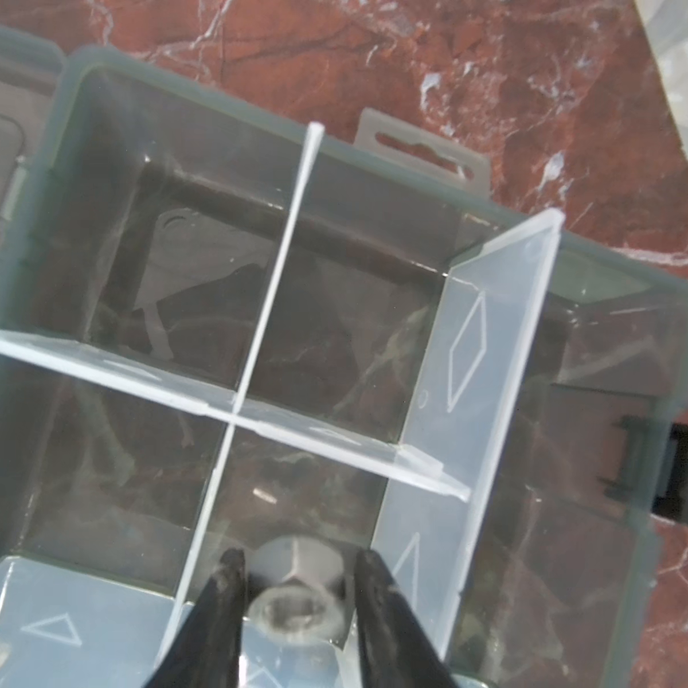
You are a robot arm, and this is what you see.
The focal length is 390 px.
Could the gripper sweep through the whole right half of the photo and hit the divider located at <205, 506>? no
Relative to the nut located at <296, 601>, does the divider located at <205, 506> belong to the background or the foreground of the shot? the background
